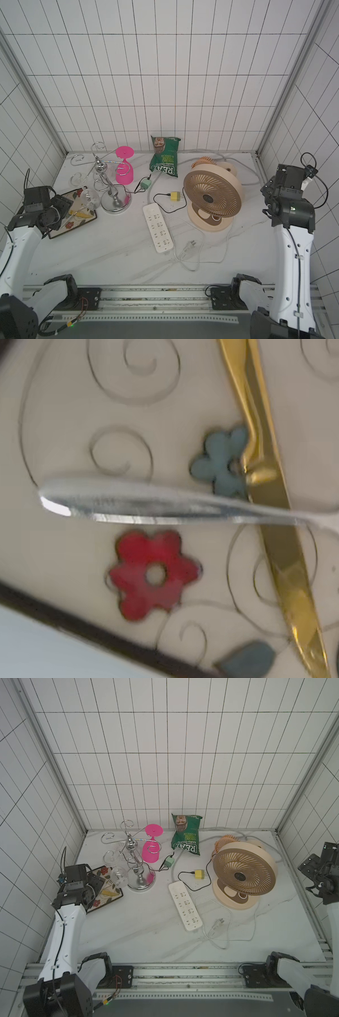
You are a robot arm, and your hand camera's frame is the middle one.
[request] distance camera the surface at column 329, row 519
(Unit: cm)
[reply] 23.9 centimeters
[request] Estimate the camera's range to the flowered plate seen at column 77, row 412. (Unit: cm)
[reply] 21.6 centimeters
[request] Work out how far the flowered plate seen at column 77, row 412 is from the surface at column 109, row 358. (Unit: cm)
[reply] 2.6 centimeters
[request] camera to the surface at column 26, row 628 distance pls
(Unit: cm)
[reply] 21.8 centimeters
[request] Estimate the camera's range to the surface at column 4, row 388. (Unit: cm)
[reply] 21.2 centimeters
[request] Tell me how far it is between the surface at column 304, row 524 and the surface at column 128, row 597. (Unit: cm)
[reply] 9.2 centimeters
[request] Is it more than 10 centimeters from the camera to the surface at column 304, row 524?
[reply] Yes
